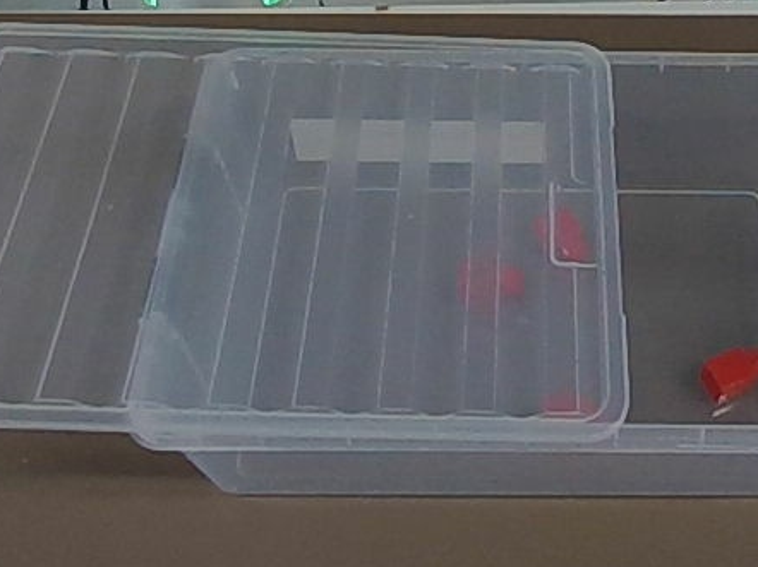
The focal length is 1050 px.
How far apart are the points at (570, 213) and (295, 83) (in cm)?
27.7
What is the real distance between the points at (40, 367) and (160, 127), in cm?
24.0
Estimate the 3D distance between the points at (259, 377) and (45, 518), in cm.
28.0
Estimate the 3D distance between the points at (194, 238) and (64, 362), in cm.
13.8
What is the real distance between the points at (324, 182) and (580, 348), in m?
0.259
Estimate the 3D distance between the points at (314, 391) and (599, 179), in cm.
29.2
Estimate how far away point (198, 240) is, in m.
0.845
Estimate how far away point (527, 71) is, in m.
0.964
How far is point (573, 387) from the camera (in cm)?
77.4
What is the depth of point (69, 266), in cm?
81.5
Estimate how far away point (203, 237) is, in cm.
84.7
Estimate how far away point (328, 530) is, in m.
0.886
